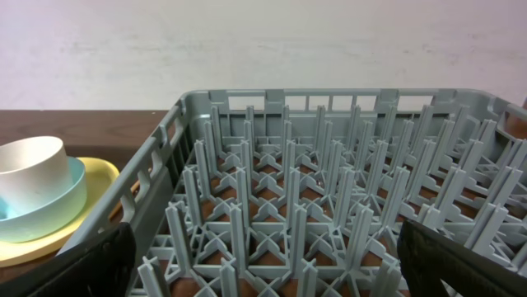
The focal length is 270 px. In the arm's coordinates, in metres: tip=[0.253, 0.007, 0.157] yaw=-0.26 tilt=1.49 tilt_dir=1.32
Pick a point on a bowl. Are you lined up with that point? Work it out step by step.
Bowl: at (25, 227)
Spot straight below the gripper: below the picture
Offset right in the picture ≈ -0.255 m
Offset up in the picture ≈ 0.134 m
Picture right, in the arm's axes = (cos(yaw), sin(yaw)) = (cos(-0.26), sin(-0.26)) = (0.966, -0.257)
Picture up, in the arm's axes = (-sin(yaw), cos(yaw)) = (0.257, 0.966)
Move = offset right * picture right + offset up * picture up = -0.255 * (0.966, -0.257) + 0.134 * (0.257, 0.966) = (-0.212, 0.195) m
Goal = tip + move = (0.253, 0.007) + (-0.212, 0.195) = (0.041, 0.202) m
Length of the move = sqrt((-0.212)^2 + 0.195^2) = 0.288 m
Lined up (within 0.02 m)? 0.288 >= 0.02, so no
